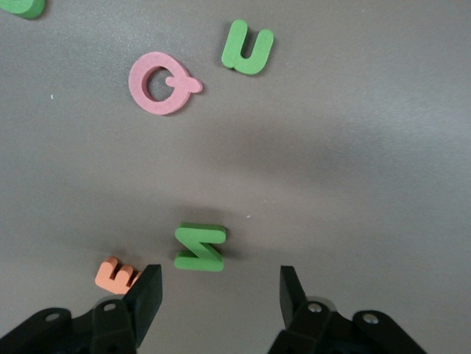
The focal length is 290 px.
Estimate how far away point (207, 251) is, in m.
0.182
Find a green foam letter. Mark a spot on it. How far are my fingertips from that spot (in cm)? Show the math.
Where the fingertips would meet: pixel (219, 288), depth ≈ 16.4 cm
Green foam letter: pixel (196, 236), depth ≈ 17.9 cm
Ahead = object depth − fingertip depth = 17.9 − 16.4 = 1.5 cm
Right of the fingertips ≈ -1.5 cm
Down from the fingertips ≈ -2.7 cm
Distance = √(ahead² + right² + down²) = √(1.5² + (-1.5)² + (-2.7)²) = 3.4 cm
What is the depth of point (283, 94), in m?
0.163
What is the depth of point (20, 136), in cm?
16.9
